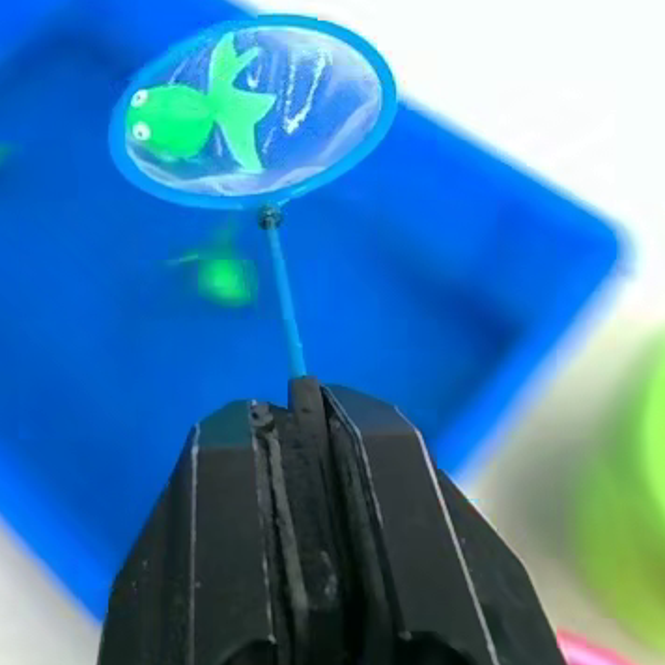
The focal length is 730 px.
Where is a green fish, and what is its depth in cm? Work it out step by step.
Location: (172, 120)
Endpoints: (149, 88), (269, 108)
Span in the image = √((269 - 149)² + (108 - 88)²) = 122 px
Actual span ≈ 3.4 cm
Depth = focal length · actual span / span in the image = 730 · 3.4 / 122 = 20.3 cm
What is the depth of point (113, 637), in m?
0.060
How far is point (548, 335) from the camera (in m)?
0.214
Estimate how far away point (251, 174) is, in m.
0.191
